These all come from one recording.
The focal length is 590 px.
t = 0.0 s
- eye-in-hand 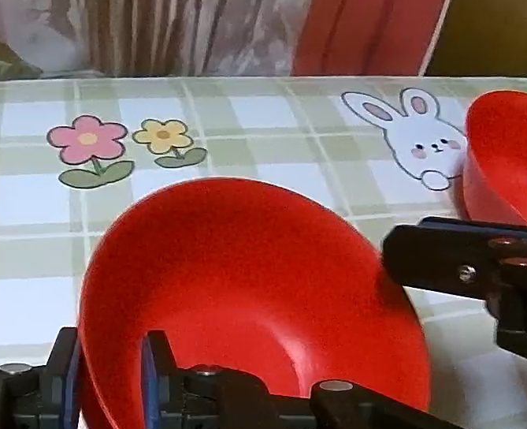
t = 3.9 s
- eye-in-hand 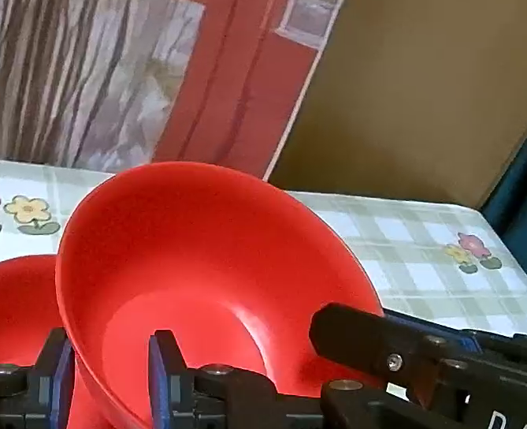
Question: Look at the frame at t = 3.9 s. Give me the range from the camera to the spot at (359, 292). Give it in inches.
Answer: 8.2 inches

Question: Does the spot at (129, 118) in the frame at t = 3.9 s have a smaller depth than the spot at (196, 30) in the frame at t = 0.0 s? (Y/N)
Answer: N

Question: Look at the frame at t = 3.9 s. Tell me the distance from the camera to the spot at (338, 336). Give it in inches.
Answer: 7.6 inches

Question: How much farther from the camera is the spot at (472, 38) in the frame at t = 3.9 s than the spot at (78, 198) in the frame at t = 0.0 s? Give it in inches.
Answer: 8.9 inches

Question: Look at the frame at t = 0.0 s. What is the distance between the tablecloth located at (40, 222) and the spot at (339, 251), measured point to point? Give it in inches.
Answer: 4.9 inches

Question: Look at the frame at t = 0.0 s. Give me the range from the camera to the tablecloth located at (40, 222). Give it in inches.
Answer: 9.3 inches

